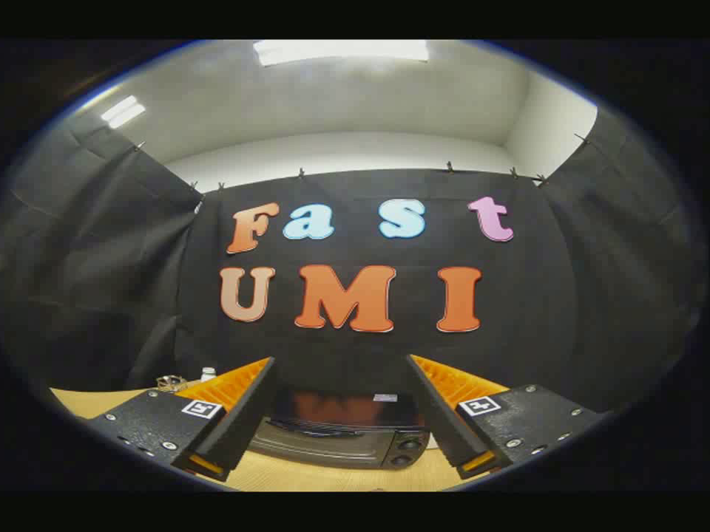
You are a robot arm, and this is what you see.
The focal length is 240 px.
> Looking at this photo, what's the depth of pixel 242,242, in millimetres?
Approximately 1047 mm.
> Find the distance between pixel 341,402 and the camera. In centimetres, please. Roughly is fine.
Approximately 48 cm.
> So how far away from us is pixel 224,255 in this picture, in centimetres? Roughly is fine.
Approximately 104 cm.
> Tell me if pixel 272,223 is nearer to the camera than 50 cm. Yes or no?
No.
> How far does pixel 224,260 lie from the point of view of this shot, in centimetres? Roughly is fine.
Approximately 103 cm.
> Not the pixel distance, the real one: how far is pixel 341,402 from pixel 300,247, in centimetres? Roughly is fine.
Approximately 71 cm.
